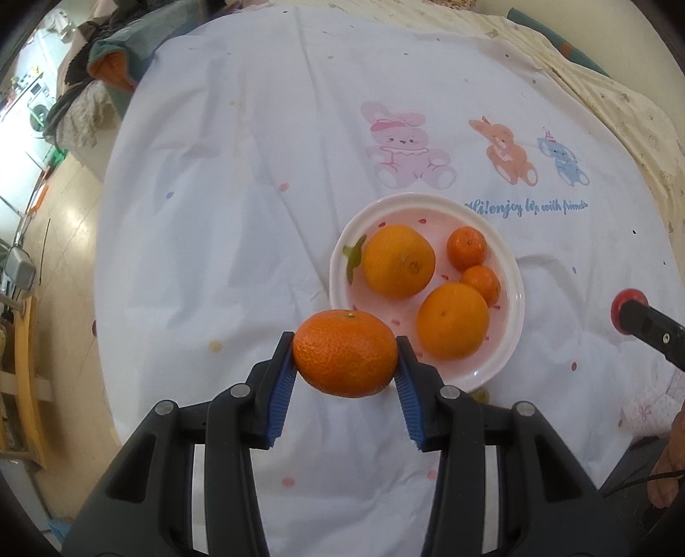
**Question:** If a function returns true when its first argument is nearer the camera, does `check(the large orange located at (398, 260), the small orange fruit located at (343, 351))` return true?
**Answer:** no

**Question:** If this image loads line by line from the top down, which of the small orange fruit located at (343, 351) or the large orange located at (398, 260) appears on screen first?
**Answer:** the large orange

